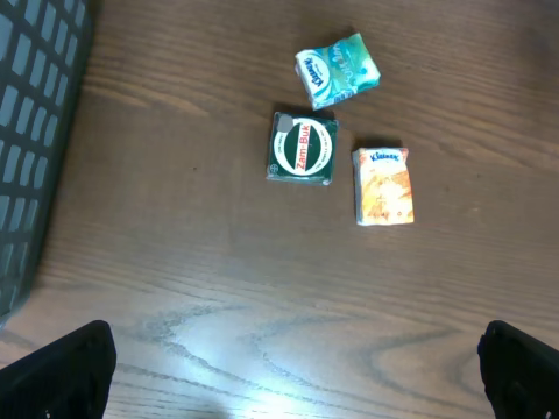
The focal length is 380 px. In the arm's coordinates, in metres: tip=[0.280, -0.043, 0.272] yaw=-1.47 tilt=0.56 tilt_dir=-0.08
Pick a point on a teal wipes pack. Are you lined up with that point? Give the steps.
Teal wipes pack: at (335, 69)
Spot straight below the gripper: (260, 270)
Gap right in the image ≈ 0.065 m
Gap up in the image ≈ 0.192 m
Image right, in the arm's axes = (cos(yaw), sin(yaw)) = (cos(-1.47), sin(-1.47)) = (0.101, -0.995)
Image up, in the arm's axes = (-sin(yaw), cos(yaw)) = (0.995, 0.101)
Move = gap right × image right + gap up × image up = 0.065 × (0.101, -0.995) + 0.192 × (0.995, 0.101) = (0.198, -0.045) m
Goal = tip + move = (0.280, -0.043) + (0.198, -0.045) = (0.478, -0.088) m
Distance to move = √(0.198² + (-0.045)²) = 0.203 m
Lined up (within 0.02 m)? 0.203 ≥ 0.02, so no
